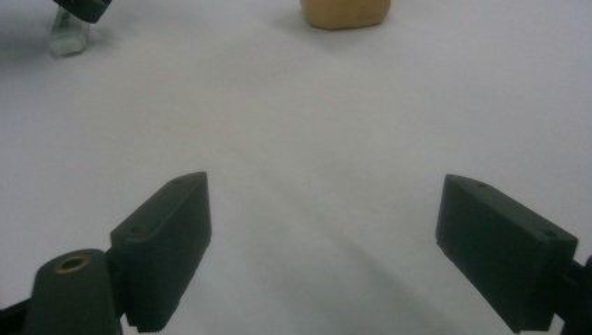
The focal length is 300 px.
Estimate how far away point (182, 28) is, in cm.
27.4
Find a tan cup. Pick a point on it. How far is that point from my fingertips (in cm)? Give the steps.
Where the fingertips would meet: pixel (319, 190), depth ≈ 11.2 cm
Tan cup: pixel (352, 17), depth ≈ 25.3 cm
Ahead = object depth - fingertip depth = 25.3 - 11.2 = 14.1 cm
Right of the fingertips ≈ 3.9 cm
Down from the fingertips ≈ -13.5 cm
Total distance = √(ahead² + right² + down²) = √(14.1² + 3.9² + (-13.5)²) = 19.9 cm
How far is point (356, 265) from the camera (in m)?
0.13
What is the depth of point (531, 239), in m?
0.07
